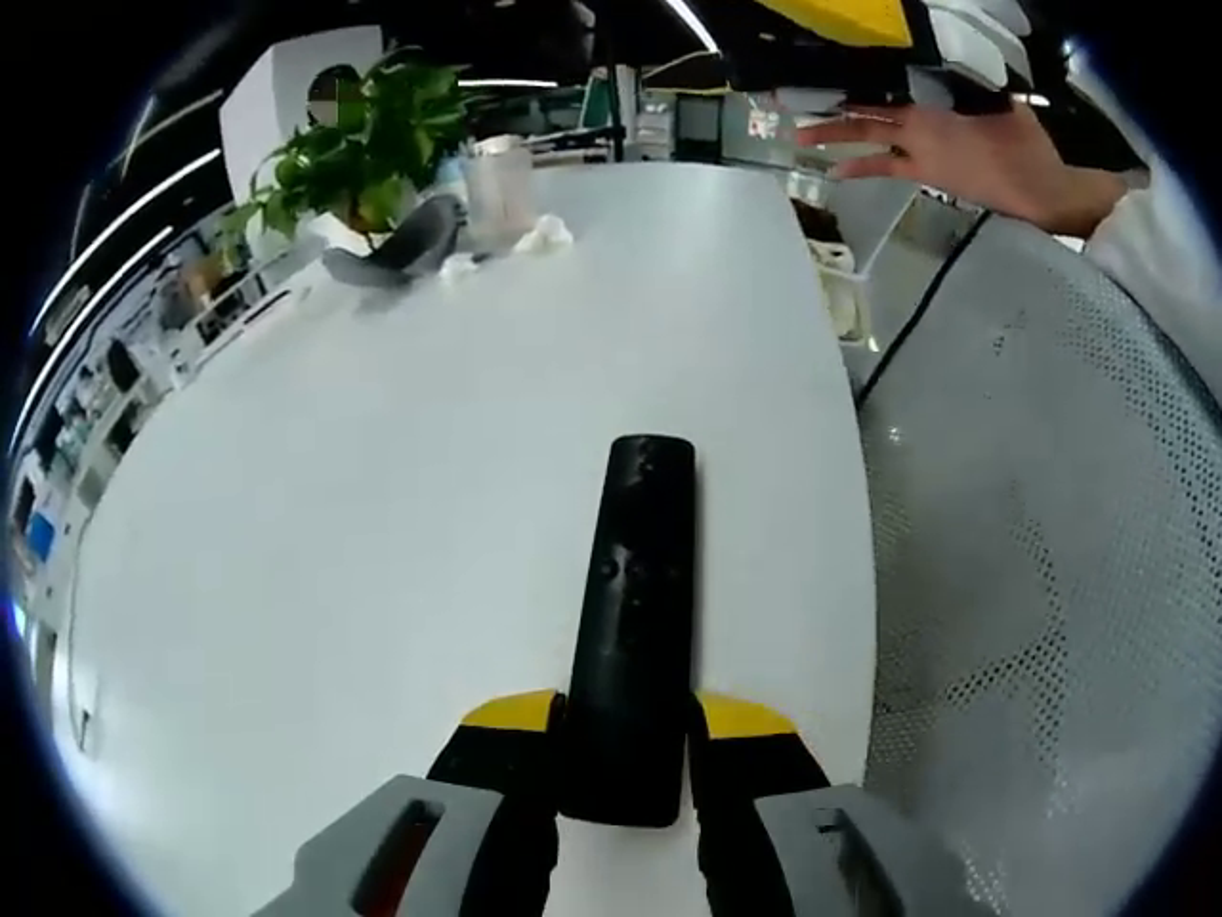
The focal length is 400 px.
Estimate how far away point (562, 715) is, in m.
0.098
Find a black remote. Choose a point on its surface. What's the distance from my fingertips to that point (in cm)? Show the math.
Where the fingertips would meet: pixel (623, 646), depth ≈ 12.4 cm
Black remote: pixel (631, 688), depth ≈ 10.4 cm
Ahead = object depth - fingertip depth = 10.4 - 12.4 = -2.0 cm
Right of the fingertips ≈ 0.2 cm
Down from the fingertips ≈ 0.5 cm
Total distance = sqrt(ahead^2 + right^2 + down^2) = sqrt((-2.0)^2 + 0.2^2 + 0.5^2) = 2.1 cm
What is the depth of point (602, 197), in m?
0.572
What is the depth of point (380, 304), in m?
0.347
